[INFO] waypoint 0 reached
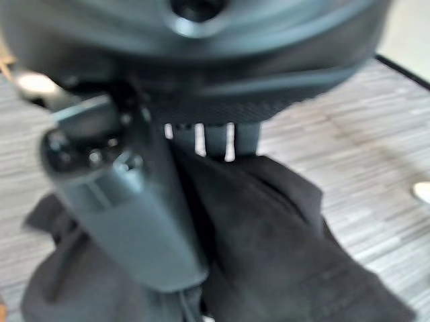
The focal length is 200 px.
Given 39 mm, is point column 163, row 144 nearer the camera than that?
No.
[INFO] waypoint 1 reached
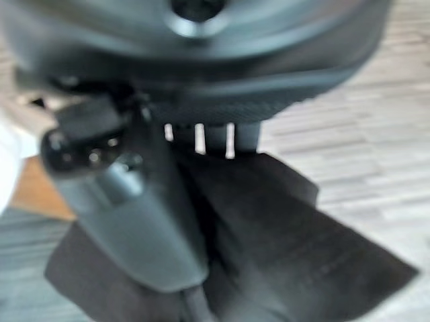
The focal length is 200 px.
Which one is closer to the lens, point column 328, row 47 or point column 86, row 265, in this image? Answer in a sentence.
In the depth comparison of point column 328, row 47 and point column 86, row 265, the closer one is point column 328, row 47.
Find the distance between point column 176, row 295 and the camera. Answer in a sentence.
Point column 176, row 295 appears at a camera distance of 91 mm.
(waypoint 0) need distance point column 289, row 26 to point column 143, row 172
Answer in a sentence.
A string stretched from point column 289, row 26 to point column 143, row 172 would measure 50 mm.
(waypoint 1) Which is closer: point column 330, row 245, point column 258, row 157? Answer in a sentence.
Depth-wise, of point column 330, row 245 and point column 258, row 157, the nearer is point column 330, row 245.
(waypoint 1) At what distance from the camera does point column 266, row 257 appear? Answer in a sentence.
The camera's distance to point column 266, row 257 comes out to 74 mm.
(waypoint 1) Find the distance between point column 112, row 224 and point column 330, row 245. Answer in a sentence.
The distance of point column 112, row 224 from point column 330, row 245 is about 74 mm.
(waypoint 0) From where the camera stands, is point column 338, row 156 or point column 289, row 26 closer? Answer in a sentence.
Between point column 338, row 156 and point column 289, row 26, the lens is nearest to point column 289, row 26.
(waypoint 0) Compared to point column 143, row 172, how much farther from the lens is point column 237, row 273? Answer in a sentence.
Relative to the camera, point column 237, row 273 is deeper than point column 143, row 172 by 26 mm.
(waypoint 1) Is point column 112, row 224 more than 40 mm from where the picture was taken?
Yes.
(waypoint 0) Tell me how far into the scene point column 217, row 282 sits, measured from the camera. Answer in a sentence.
The estimated depth of point column 217, row 282 from the camera is 87 mm.
